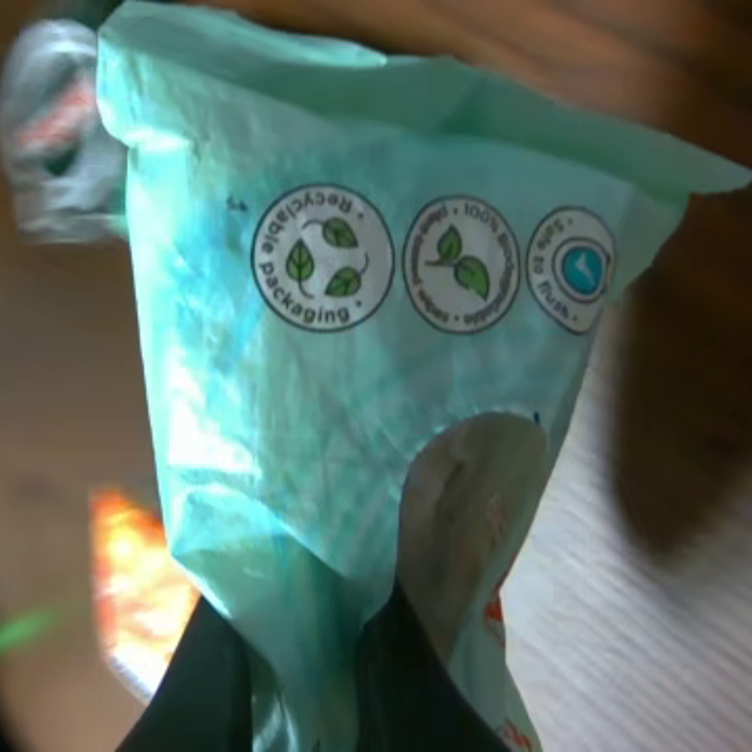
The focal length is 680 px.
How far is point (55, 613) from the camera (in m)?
0.323
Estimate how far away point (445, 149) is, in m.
0.077
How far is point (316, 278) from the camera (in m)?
0.074
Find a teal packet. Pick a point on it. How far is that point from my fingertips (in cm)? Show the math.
Where the fingertips would meet: at (278, 622), depth ≈ 9.5 cm
Teal packet: at (400, 218), depth ≈ 7.5 cm
Ahead = object depth - fingertip depth = 7.5 - 9.5 = -2.0 cm
Right of the fingertips ≈ 1.3 cm
Down from the fingertips ≈ -5.2 cm
Distance = √(ahead² + right² + down²) = √((-2.0)² + 1.3² + (-5.2)²) = 5.7 cm
